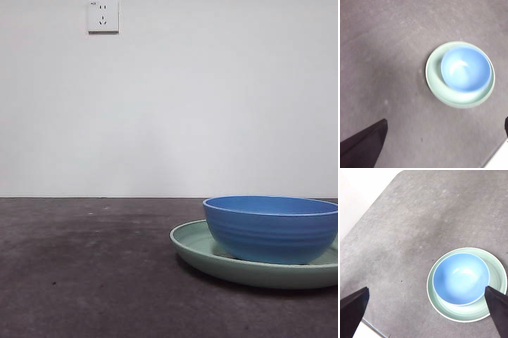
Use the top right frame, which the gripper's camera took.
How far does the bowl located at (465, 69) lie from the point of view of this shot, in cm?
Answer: Around 46.9 centimetres
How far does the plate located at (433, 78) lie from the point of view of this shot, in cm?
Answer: Around 44.6 centimetres
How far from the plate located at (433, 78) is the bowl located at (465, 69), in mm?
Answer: Around 100 millimetres
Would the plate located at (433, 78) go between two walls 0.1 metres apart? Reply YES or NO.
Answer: NO
